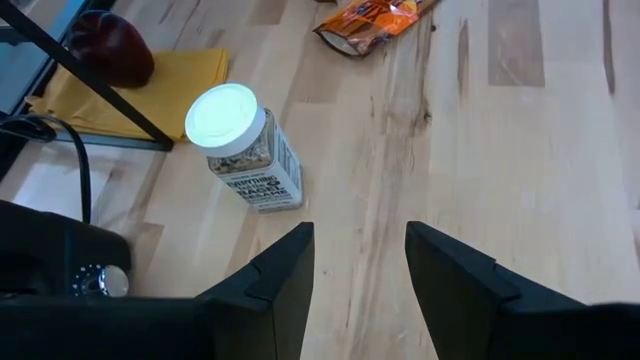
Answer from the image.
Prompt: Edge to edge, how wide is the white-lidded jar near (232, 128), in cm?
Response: 5.1

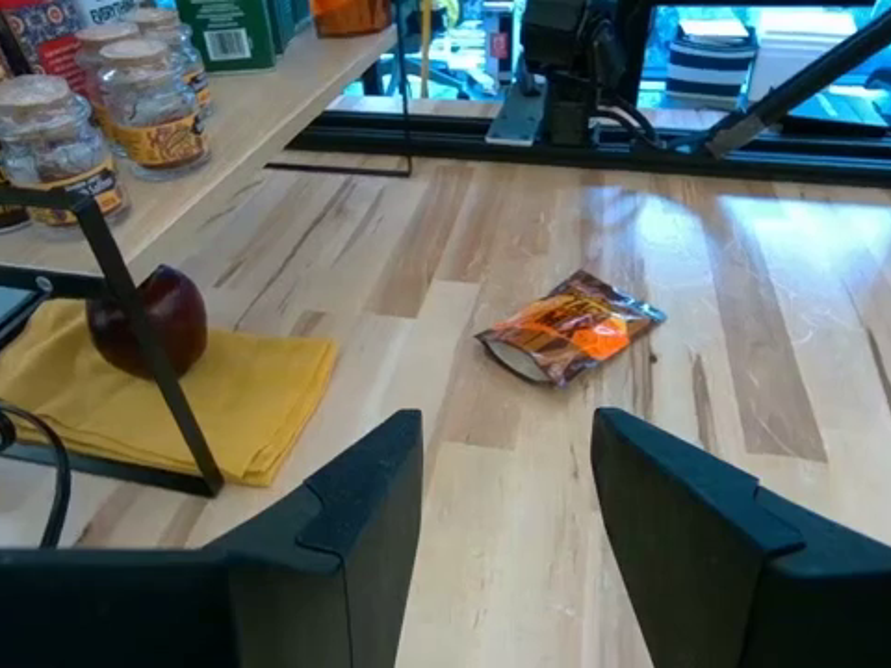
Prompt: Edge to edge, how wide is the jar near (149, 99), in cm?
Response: 4.0

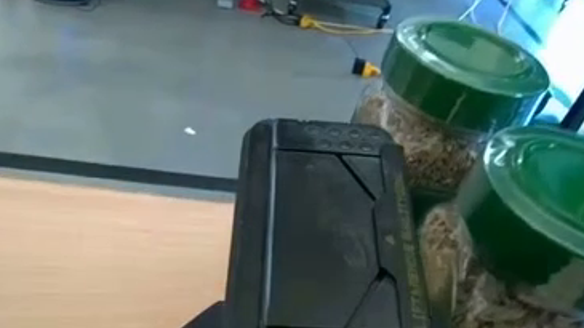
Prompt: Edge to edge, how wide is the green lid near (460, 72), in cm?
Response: 4.2

